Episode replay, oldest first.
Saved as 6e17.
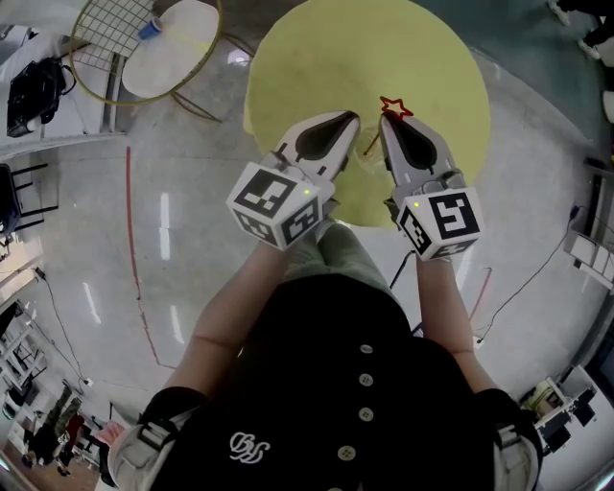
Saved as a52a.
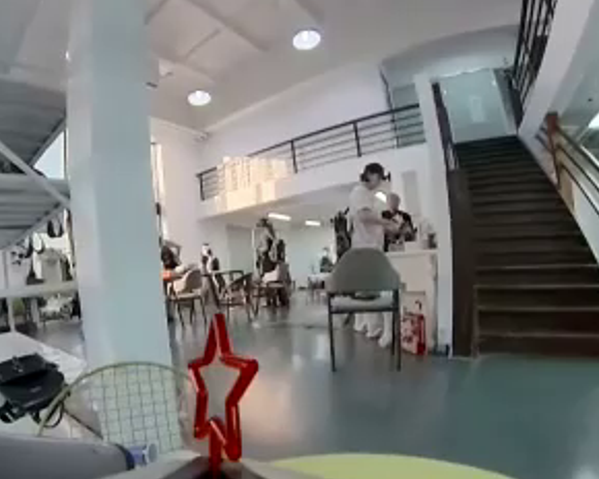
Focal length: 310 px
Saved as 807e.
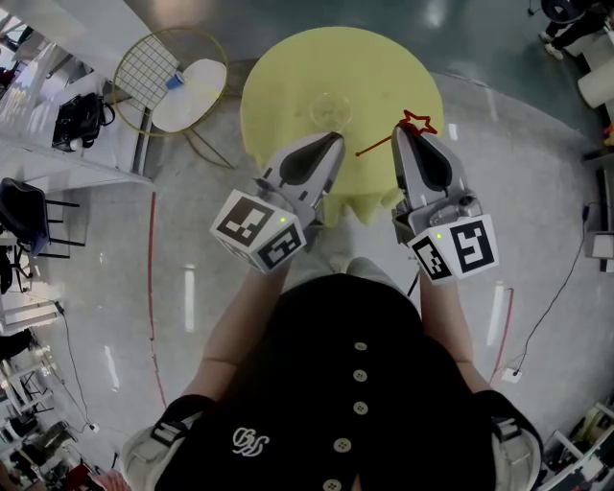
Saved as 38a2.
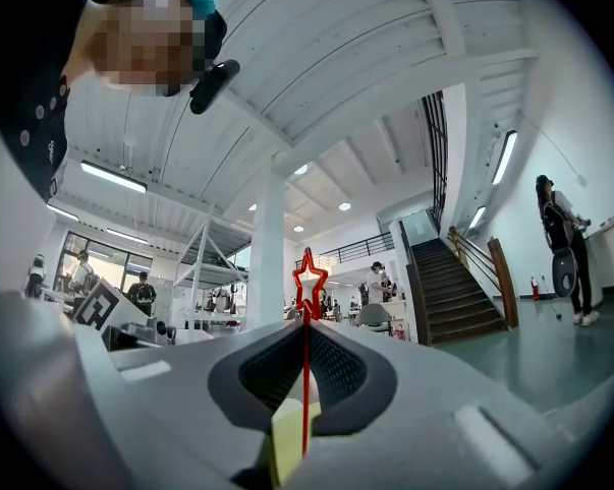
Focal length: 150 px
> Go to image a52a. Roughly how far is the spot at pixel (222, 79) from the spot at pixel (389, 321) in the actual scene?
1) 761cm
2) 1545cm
1
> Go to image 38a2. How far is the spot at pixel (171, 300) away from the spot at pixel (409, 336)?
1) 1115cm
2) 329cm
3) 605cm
3
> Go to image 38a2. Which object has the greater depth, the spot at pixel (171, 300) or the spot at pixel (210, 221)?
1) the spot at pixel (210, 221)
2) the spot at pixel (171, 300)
2
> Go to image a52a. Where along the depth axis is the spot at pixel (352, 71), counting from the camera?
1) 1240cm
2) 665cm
2
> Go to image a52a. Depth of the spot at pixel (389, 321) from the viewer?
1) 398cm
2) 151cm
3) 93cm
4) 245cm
4
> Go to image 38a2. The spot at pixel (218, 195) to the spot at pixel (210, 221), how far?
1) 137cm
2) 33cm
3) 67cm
1
